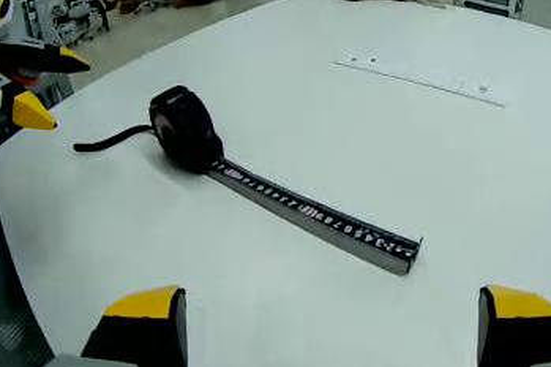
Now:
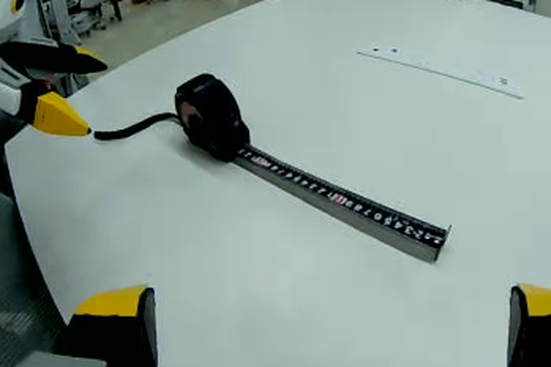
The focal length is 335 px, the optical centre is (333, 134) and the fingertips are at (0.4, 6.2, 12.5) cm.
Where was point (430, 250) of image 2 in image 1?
[401, 263]
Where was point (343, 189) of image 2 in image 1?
[313, 201]
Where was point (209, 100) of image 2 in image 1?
[181, 112]
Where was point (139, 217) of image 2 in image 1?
[114, 229]
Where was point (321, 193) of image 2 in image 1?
[291, 206]
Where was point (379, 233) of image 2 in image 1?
[349, 246]
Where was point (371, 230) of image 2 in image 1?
[341, 242]
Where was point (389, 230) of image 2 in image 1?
[359, 242]
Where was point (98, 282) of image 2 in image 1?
[76, 294]
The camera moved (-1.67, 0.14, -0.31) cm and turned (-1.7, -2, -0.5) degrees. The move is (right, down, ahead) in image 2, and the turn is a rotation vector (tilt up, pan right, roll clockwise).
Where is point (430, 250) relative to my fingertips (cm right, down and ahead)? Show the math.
Same point in image 1: (401, 263)
Lens distortion: too large to triangulate
Depth by eye ~ 25.1 cm
Right of the camera ~ 7.8 cm
Down from the camera ~ 9.4 cm
Offset = (right, down, depth) - fingertips = (7.8, 9.4, 25.1) - (0.4, 6.2, 12.5) = (7.4, 3.2, 12.6) cm
Would the fingertips close on that exact spot? no
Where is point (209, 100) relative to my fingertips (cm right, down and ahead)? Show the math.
Same point in image 1: (181, 112)
Lens distortion: too large to triangulate
Depth by eye ~ 33.0 cm
Right of the camera ~ -12.9 cm
Down from the camera ~ -3.5 cm
Offset = (right, down, depth) - fingertips = (-12.9, -3.5, 33.0) - (0.4, 6.2, 12.5) = (-13.3, -9.7, 20.5) cm
Would the fingertips close on that exact spot? no
